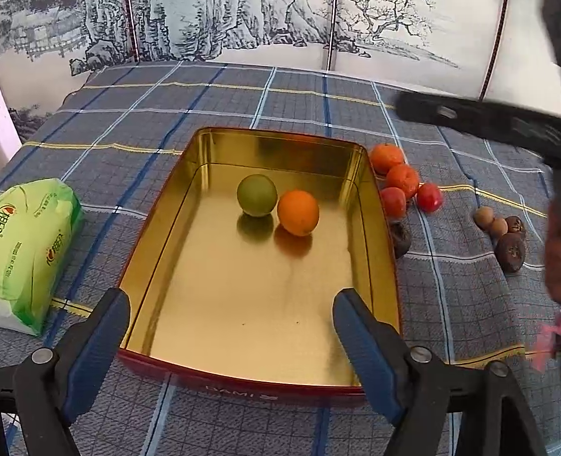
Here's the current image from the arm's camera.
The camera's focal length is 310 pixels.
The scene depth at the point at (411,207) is 12 inches.
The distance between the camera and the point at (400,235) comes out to 10 inches.
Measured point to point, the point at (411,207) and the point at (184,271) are 9 inches apart.
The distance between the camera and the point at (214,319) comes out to 8 inches.
